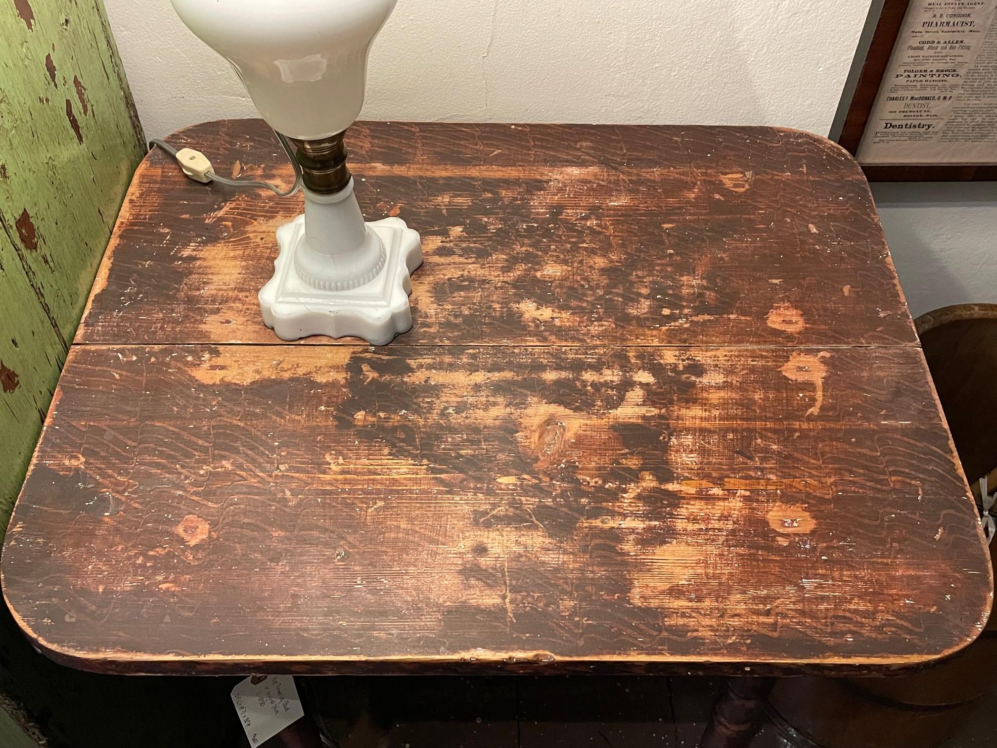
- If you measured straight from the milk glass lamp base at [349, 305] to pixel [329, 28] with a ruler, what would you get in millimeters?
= 250
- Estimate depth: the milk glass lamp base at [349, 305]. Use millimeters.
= 1031
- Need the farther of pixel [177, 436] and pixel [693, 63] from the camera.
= pixel [693, 63]
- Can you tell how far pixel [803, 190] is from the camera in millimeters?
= 1158
